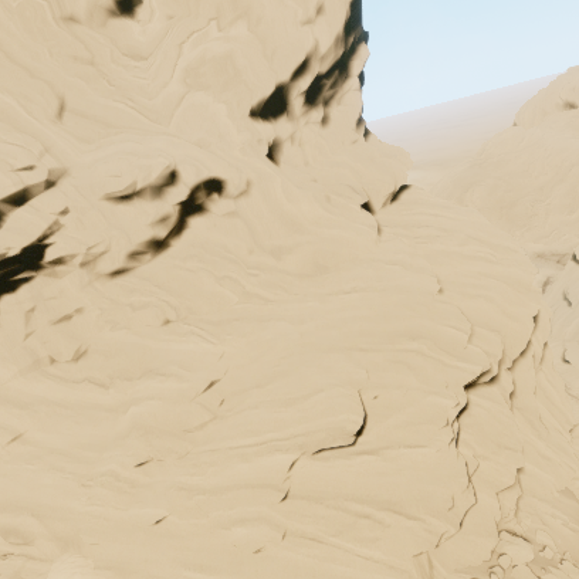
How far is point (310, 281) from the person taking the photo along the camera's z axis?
23.6m

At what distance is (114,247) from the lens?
70.3ft

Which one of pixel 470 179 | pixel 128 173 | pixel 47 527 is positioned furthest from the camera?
pixel 470 179

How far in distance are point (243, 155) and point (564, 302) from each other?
134 ft

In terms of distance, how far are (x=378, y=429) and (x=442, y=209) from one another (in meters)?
15.3

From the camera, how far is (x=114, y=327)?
71.6ft

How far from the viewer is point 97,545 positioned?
1728 cm

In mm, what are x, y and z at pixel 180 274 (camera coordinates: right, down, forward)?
(-5380, -742, 22566)

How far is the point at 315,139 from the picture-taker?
26735 millimetres

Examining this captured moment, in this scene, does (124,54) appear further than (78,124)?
Yes

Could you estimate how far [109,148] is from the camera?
2179cm

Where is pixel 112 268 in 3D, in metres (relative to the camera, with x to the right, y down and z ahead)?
(-8.47, -0.99, 21.87)

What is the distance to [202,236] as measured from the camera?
2350cm

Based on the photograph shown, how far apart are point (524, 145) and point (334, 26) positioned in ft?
212

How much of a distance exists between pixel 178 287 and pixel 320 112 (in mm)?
13219

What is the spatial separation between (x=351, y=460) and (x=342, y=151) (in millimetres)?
17830

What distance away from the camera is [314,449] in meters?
18.1

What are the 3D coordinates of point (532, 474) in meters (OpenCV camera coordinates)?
(12.33, 9.38, 22.89)

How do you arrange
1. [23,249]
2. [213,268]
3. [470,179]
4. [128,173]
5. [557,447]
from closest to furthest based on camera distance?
[23,249] < [128,173] < [213,268] < [557,447] < [470,179]

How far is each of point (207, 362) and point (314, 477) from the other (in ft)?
22.4

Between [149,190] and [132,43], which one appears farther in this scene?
[132,43]

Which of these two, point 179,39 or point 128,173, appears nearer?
point 128,173

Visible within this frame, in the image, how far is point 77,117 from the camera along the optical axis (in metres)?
23.2
